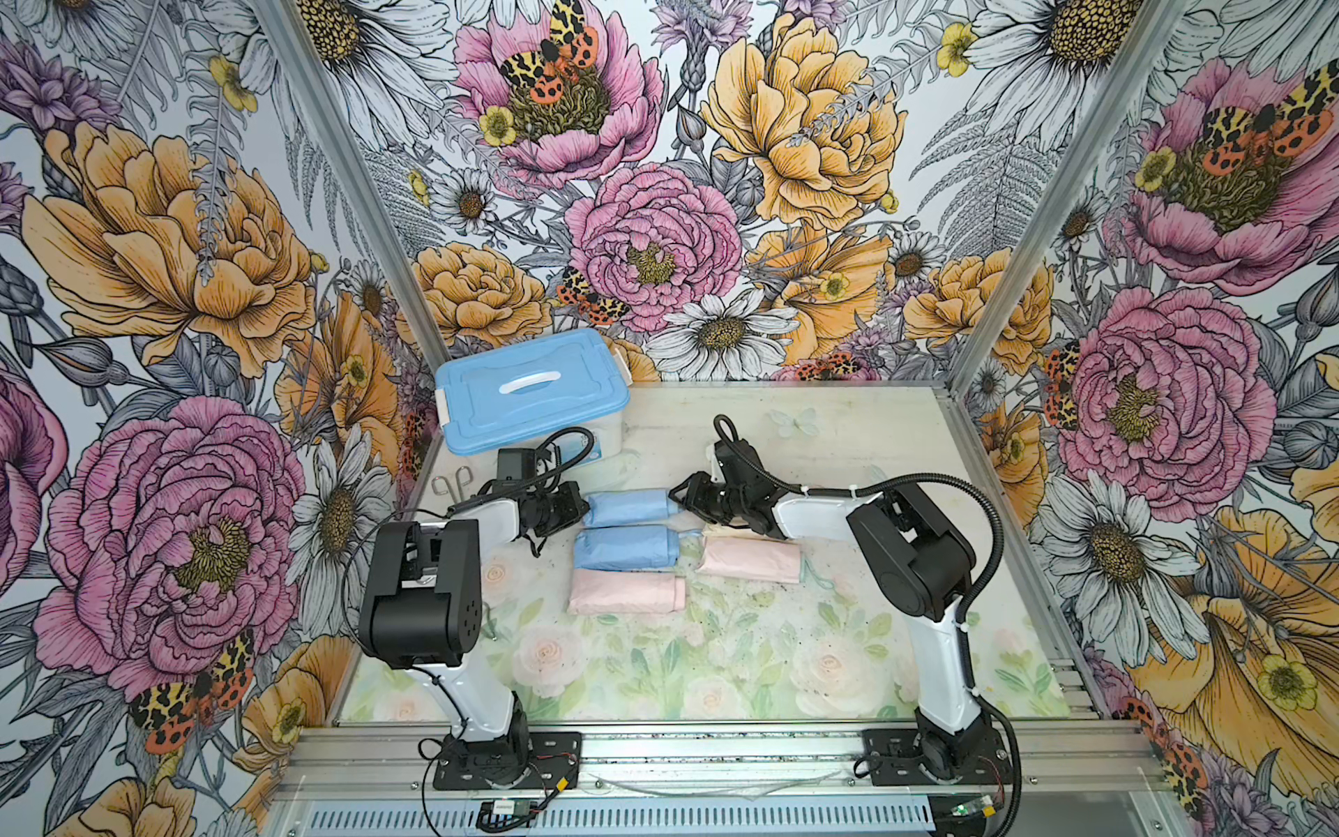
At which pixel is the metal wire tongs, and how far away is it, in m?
(462, 466), 1.079 m
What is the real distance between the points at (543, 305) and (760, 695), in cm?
84.8
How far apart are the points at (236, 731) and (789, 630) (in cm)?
76.9
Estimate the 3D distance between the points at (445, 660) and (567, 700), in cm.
36.9
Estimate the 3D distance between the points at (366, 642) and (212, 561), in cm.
31.9
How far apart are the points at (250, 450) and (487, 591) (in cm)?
40.7
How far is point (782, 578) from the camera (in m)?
0.910
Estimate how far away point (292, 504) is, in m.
0.766
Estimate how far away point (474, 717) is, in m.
0.596
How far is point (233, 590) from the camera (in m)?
0.662
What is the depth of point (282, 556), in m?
0.746
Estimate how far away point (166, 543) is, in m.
0.579
